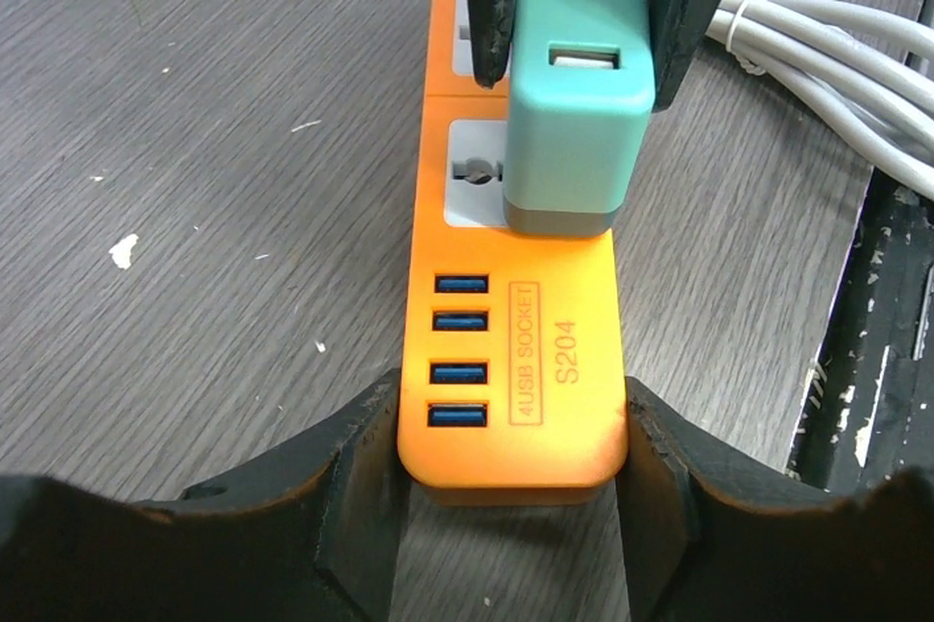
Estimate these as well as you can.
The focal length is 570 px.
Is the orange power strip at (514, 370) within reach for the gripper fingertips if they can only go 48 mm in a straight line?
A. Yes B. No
A. Yes

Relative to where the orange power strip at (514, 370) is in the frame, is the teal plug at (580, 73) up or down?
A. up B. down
A. up

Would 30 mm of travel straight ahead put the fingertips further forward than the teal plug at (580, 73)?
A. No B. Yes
B. Yes

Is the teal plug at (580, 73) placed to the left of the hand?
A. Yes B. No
B. No

